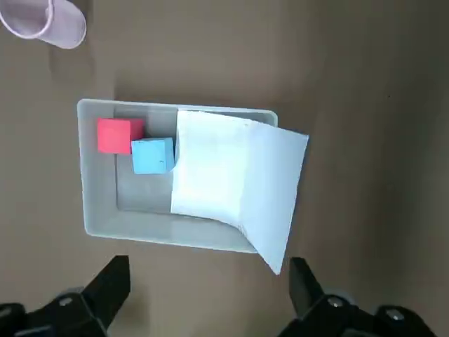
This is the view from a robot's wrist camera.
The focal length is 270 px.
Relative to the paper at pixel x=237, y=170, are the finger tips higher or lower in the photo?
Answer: lower
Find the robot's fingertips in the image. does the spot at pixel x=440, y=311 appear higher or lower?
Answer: lower
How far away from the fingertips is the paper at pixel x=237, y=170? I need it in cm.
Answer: 38.9 cm
